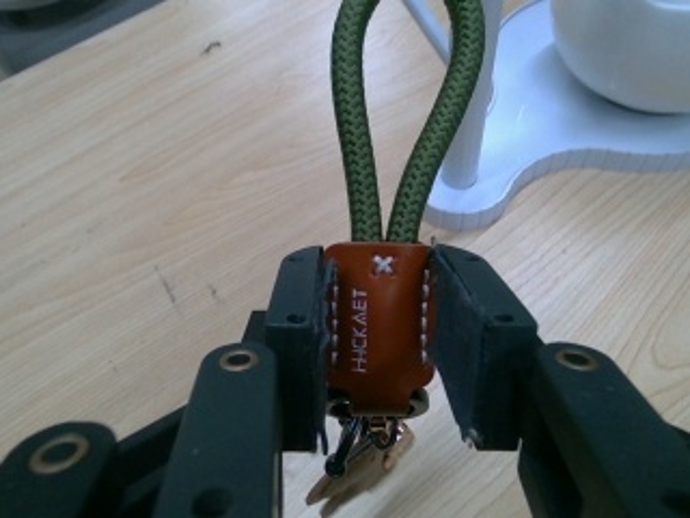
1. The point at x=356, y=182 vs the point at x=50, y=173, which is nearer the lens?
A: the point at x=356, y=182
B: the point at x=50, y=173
A: the point at x=356, y=182
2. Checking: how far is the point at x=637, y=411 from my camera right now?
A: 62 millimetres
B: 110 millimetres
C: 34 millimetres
A: 62 millimetres
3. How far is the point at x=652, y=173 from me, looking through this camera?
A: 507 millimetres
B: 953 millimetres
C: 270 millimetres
C: 270 millimetres
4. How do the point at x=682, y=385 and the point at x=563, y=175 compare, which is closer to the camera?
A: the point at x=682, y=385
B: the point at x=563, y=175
A: the point at x=682, y=385
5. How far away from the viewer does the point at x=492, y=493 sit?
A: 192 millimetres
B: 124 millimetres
A: 192 millimetres
